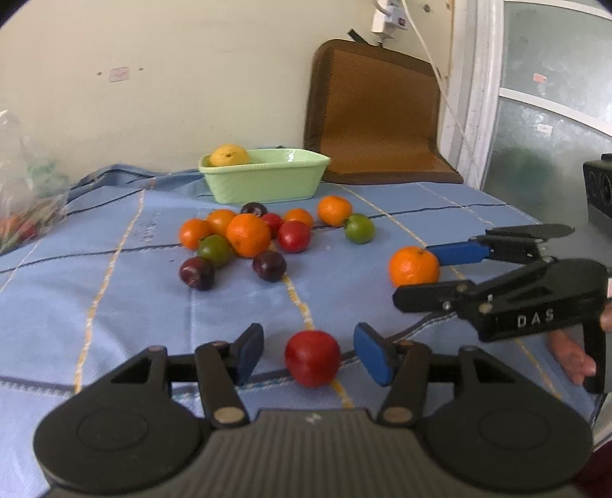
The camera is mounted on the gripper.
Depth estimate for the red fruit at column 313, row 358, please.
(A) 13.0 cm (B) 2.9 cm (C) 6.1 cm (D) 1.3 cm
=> A
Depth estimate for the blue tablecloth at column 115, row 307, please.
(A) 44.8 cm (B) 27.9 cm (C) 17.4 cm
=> C
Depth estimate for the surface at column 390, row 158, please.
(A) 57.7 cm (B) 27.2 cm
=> A
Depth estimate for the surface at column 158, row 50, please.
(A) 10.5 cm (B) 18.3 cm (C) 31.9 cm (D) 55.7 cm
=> C
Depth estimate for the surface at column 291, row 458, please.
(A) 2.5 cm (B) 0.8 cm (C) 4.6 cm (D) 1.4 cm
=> C
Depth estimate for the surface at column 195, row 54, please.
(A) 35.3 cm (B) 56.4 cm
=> A
